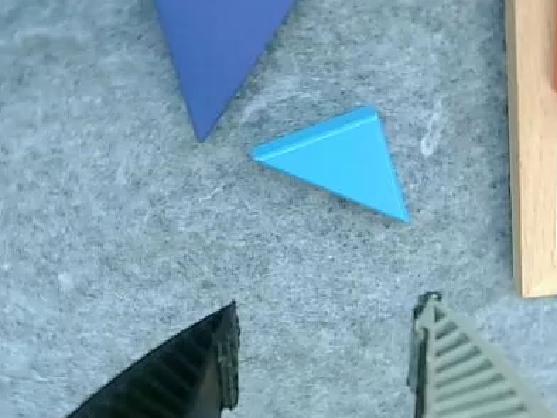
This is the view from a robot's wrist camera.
The distance from the camera to the point at (441, 404) is 8.9 cm.
From where the picture was taken, the point at (406, 122) is about 16.5 cm away.
The point at (4, 62) sits 15.4 cm from the camera.
